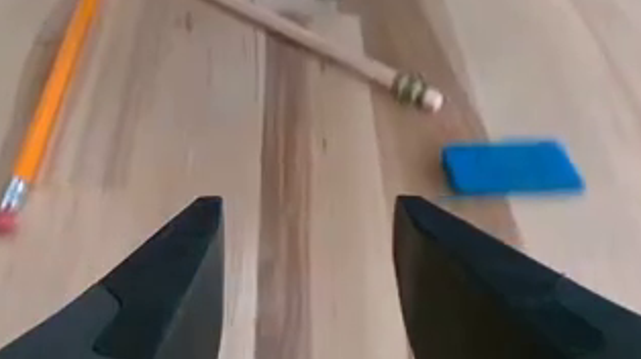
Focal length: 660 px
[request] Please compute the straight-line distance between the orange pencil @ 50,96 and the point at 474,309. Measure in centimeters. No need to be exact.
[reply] approx. 22 cm
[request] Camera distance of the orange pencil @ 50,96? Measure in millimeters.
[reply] approx. 250 mm
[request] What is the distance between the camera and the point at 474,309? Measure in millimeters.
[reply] approx. 79 mm
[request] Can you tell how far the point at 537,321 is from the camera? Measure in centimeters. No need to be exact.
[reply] approx. 7 cm
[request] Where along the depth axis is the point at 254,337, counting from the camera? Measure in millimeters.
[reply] approx. 197 mm
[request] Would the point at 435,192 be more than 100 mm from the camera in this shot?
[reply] yep
